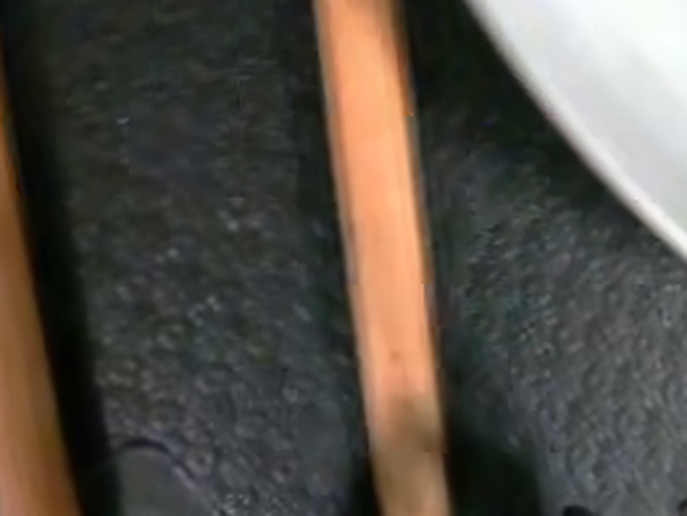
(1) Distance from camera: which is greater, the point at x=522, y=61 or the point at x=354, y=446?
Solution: The point at x=354, y=446.
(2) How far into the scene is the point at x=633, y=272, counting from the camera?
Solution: 9.1 cm.
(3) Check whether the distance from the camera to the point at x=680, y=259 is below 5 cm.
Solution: No.
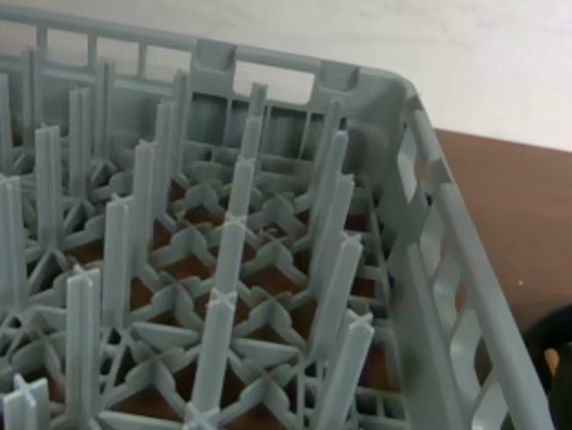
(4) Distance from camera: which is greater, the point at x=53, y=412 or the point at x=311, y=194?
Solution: The point at x=311, y=194.
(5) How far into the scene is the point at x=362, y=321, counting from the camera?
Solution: 22.7 cm.
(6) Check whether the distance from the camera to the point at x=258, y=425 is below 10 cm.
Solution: No.
